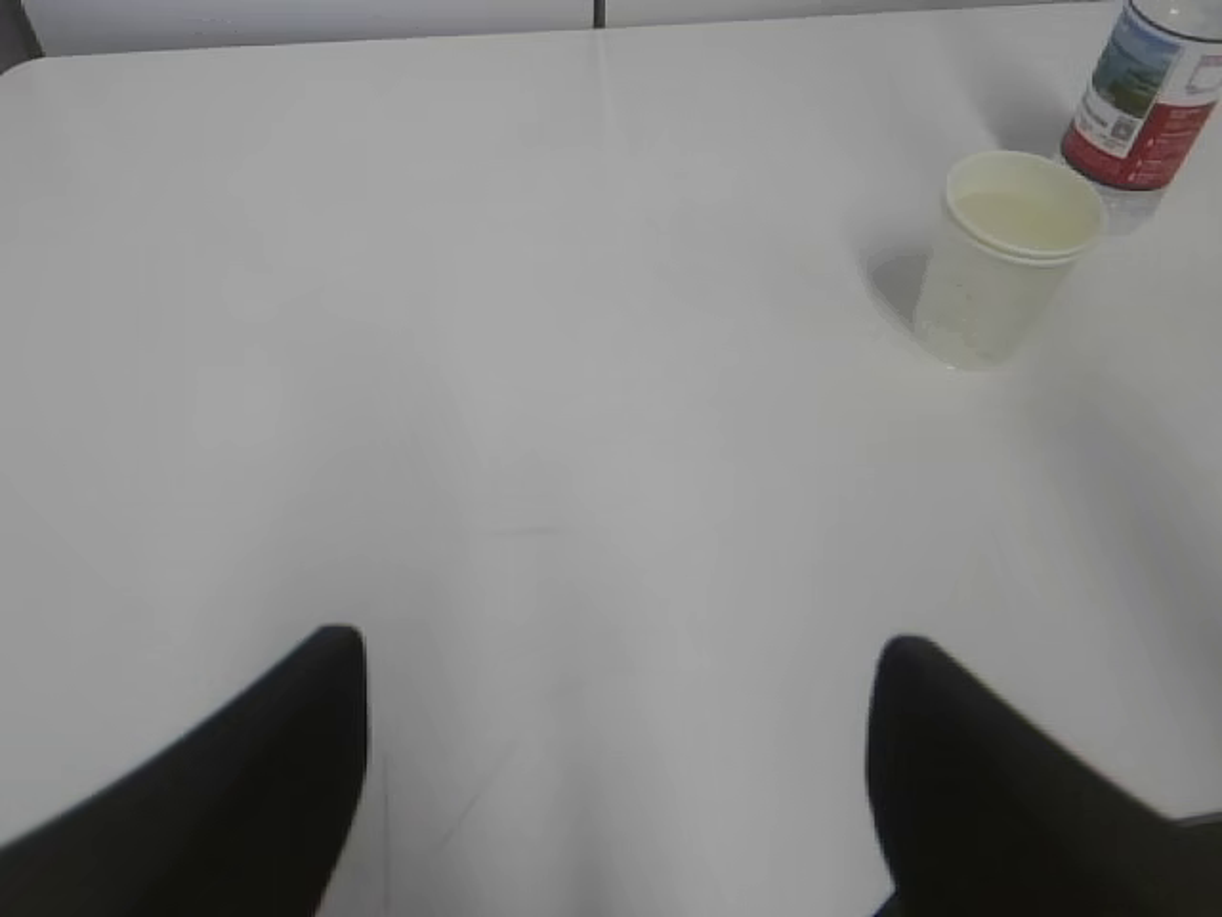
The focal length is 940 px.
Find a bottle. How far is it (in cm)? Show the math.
Location: (1154, 96)
Endpoints: (1092, 74), (1204, 125)
Apparent size = sqrt((1204 - 1092)^2 + (125 - 74)^2) = 123 px
Actual size ≈ 5.8 cm
Depth = focal length * actual size / apparent size = 940 * 5.8 / 123 = 44.3 cm
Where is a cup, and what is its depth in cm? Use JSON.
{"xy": [1009, 255], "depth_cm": 40.2}
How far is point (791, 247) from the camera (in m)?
0.525
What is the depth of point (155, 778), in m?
0.082
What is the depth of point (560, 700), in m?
0.349
